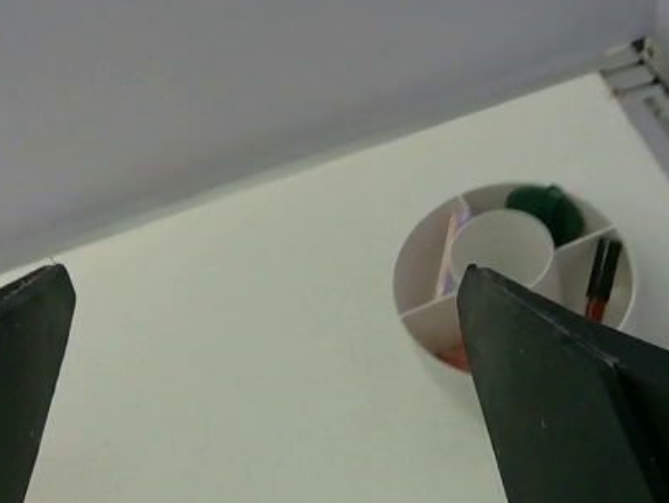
gripper advance to level with the white divided bowl at pixel (404, 277) - 165 mm.
L/R of the white divided bowl at pixel (404, 277) w.r.t. gripper - Right.
sideways alignment to the green disc at pixel (542, 203) - 188 mm right.
